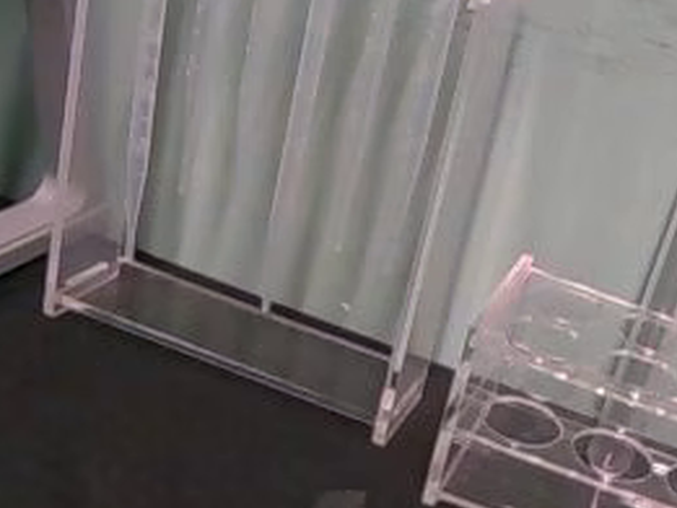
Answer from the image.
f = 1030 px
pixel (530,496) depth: 37.8 cm.
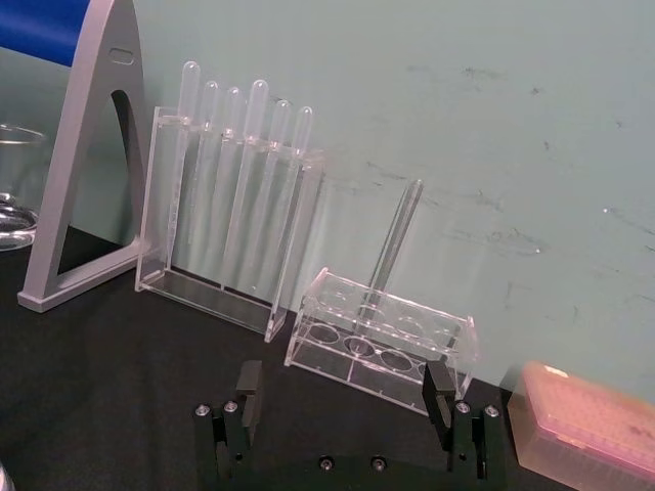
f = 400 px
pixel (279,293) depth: 38.4 cm.
